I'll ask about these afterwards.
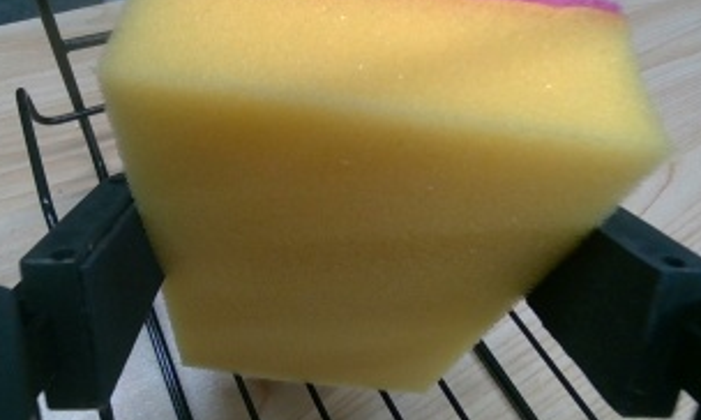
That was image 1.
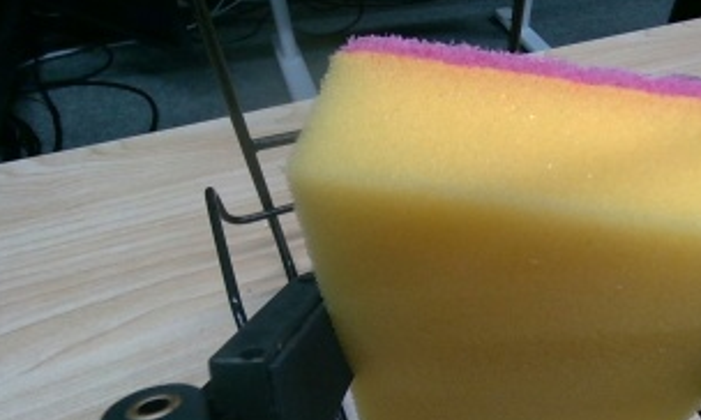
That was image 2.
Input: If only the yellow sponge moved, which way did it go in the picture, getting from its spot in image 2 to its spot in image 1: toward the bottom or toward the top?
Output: toward the top
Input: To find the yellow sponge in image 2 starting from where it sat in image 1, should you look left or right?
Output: right
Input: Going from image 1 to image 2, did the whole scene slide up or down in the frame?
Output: down
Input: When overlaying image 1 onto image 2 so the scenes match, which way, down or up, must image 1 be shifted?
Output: down
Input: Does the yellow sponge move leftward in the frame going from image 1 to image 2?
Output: no
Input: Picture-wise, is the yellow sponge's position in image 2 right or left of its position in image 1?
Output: right
